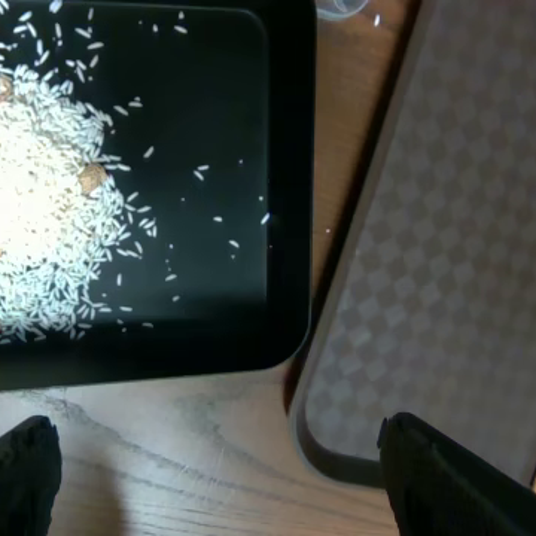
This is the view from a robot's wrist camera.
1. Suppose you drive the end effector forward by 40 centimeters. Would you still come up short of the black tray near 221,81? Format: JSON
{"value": false}
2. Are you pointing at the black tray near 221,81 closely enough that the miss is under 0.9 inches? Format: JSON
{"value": false}
